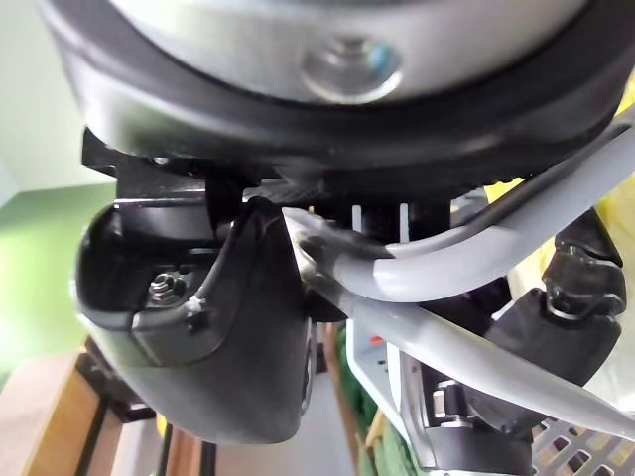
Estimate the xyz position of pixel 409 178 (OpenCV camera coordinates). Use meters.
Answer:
(0.018, -0.013, 0.061)

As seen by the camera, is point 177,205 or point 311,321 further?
point 311,321

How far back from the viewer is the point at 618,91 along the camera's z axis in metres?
0.05

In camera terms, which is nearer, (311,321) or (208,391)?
(208,391)

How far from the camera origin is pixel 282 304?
73 millimetres

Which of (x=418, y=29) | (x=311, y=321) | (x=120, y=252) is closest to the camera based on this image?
(x=418, y=29)

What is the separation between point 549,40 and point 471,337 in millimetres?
65

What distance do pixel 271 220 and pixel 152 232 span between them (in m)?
0.02

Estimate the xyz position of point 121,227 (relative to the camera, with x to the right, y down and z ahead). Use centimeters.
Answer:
(-4.1, -0.3, 6.1)

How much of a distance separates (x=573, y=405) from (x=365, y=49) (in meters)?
0.12

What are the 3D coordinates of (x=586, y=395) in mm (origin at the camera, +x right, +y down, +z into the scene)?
(83, 48, 93)

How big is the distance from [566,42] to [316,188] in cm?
4.7

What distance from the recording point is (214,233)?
0.200 ft

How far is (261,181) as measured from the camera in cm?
6.9

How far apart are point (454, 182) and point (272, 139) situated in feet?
0.12

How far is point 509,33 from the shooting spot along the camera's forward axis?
4.0cm

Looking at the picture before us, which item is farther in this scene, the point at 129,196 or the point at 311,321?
the point at 311,321

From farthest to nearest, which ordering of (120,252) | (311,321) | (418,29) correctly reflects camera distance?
(311,321) → (120,252) → (418,29)

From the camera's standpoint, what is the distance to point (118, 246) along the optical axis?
6.1 cm

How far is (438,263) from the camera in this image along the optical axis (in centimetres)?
6.7

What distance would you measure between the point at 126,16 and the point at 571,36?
6.4 cm

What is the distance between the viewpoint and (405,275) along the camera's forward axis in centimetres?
6.9

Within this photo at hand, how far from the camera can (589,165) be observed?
2.55 inches
